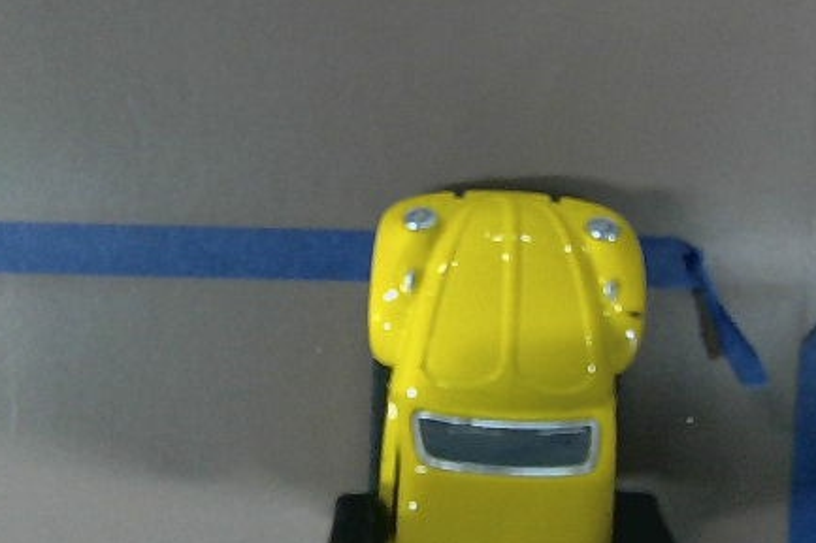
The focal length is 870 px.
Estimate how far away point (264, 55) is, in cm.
16.9
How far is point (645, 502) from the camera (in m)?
0.151
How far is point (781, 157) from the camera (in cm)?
16.9
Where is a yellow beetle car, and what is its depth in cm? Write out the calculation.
Location: (507, 295)
Endpoints: (383, 431), (615, 431)
Size in pixels = 615 - 383 = 232 px
Actual size ≈ 3.8 cm
Depth = focal length * actual size / size in pixels = 870 * 3.8 / 232 = 14.2 cm
